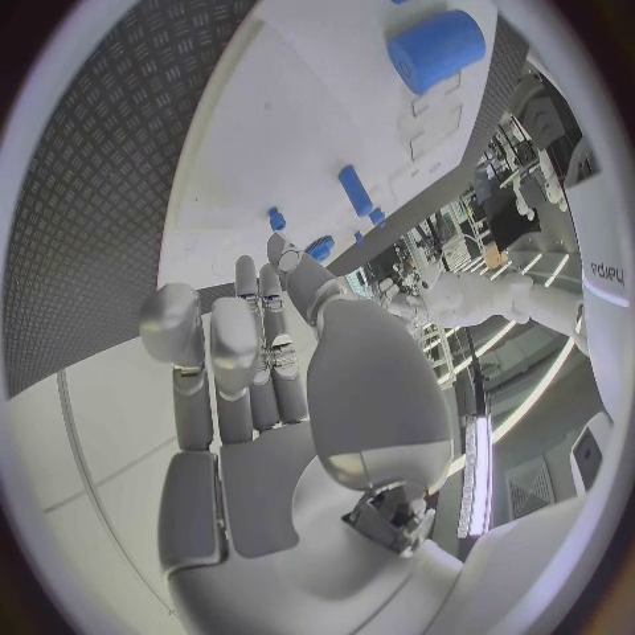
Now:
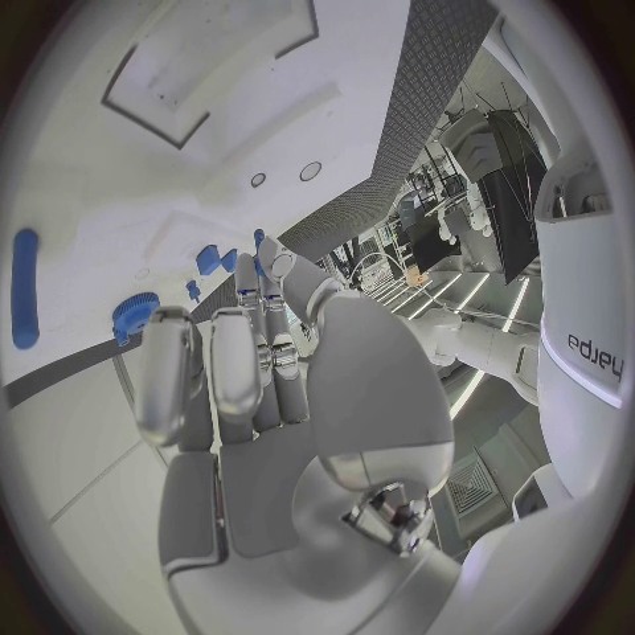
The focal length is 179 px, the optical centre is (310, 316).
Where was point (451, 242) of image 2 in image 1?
[529, 217]
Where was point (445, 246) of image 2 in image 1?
[523, 222]
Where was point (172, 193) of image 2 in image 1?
[381, 164]
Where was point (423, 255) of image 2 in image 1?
[501, 232]
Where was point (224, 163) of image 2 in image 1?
[406, 153]
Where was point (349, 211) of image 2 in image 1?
[443, 185]
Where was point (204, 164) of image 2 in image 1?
[400, 153]
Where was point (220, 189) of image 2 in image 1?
[397, 167]
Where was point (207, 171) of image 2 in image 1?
[399, 156]
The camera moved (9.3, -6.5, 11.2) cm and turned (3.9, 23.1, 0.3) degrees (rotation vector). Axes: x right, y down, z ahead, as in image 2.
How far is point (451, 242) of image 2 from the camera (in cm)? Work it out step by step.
Match in image 1: (529, 217)
Lens distortion: too large to triangulate
Estimated depth ≈ 223.9 cm
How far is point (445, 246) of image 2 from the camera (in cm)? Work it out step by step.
Match in image 1: (523, 222)
Lens distortion: too large to triangulate
Estimated depth ≈ 231.3 cm
